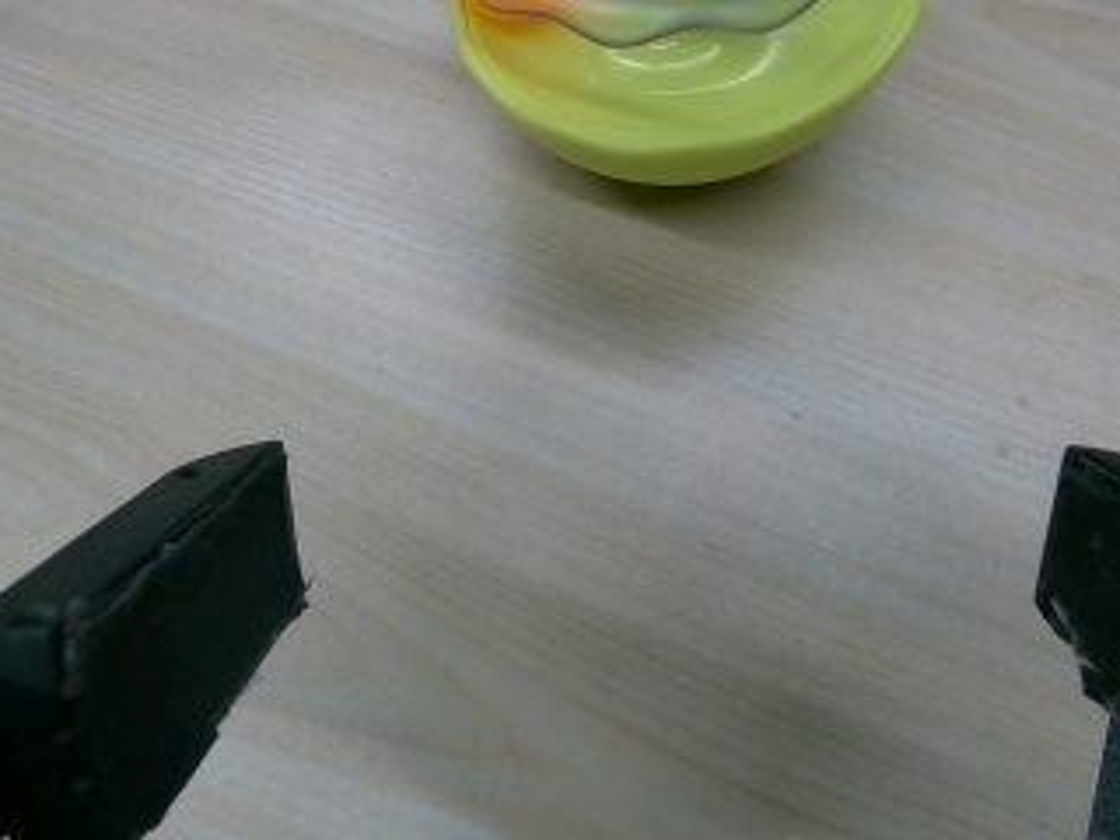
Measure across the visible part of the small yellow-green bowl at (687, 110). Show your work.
True size ≈ 6.3 cm
Opposite edges: (488, 92), (862, 92)
Apparent size = 862 − 488 = 374 px
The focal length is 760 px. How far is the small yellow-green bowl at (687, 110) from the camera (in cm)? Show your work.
Depth = focal length × true size ÷ apparent size = 760 × 6.3 ÷ 374 = 12.8 cm
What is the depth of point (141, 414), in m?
0.15
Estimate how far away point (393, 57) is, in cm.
18.1
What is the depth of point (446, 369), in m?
0.15
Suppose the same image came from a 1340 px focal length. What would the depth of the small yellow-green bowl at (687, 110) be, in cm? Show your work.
Depth = focal length × true size ÷ apparent size = 1340 × 6.3 ÷ 374 = 22.6 cm
